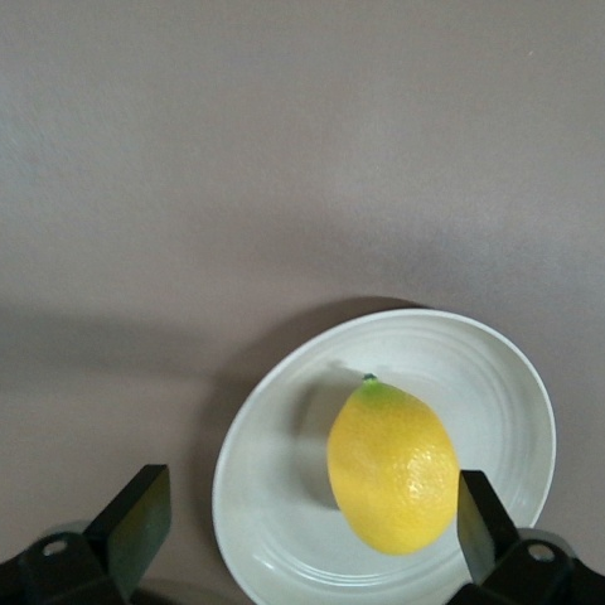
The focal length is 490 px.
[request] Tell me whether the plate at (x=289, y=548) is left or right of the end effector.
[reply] left
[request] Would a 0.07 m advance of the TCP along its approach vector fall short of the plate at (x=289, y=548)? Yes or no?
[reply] yes
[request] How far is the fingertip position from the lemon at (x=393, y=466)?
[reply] 0.067 m
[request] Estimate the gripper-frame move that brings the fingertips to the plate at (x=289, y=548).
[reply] left: 0.022 m, down: 0.084 m, forward: 0.105 m
